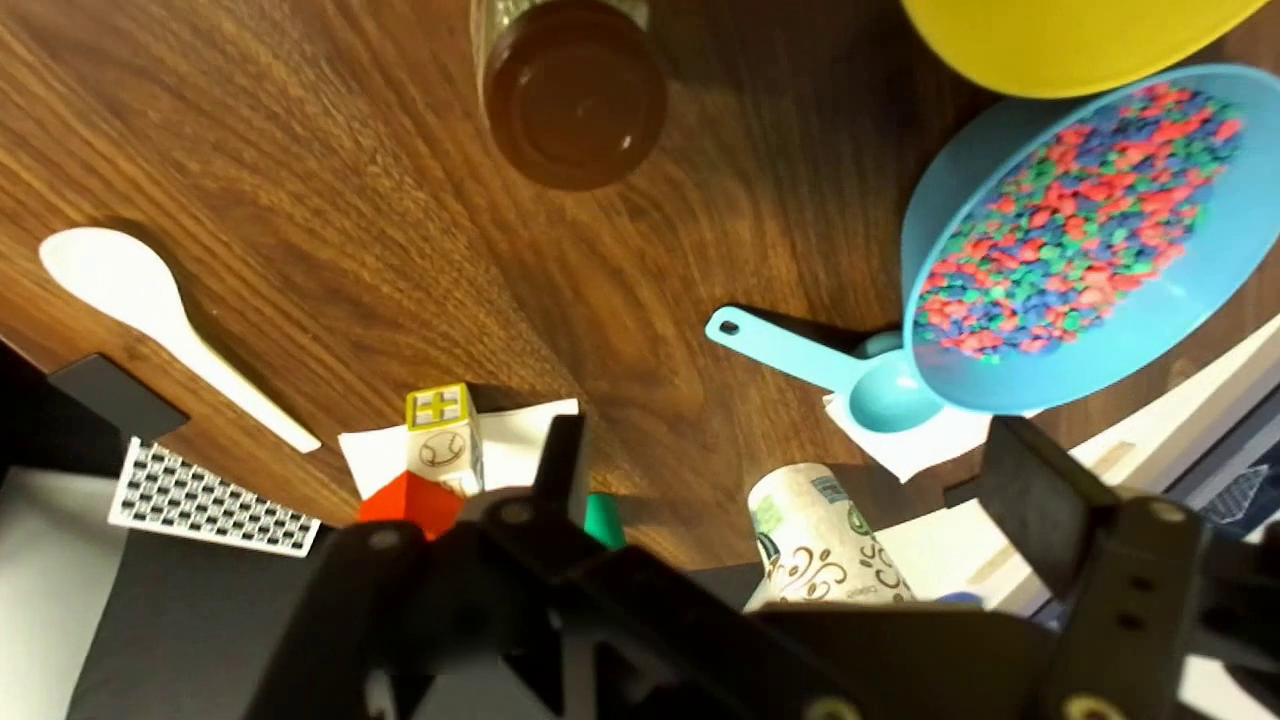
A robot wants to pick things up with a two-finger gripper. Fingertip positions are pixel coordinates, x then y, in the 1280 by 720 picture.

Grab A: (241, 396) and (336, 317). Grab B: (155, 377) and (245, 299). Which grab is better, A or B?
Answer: B

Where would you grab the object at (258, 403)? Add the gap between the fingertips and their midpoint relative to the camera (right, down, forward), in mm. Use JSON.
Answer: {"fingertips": [[160, 357], [232, 317]], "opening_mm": 39, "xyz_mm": [-193, -11, 316]}

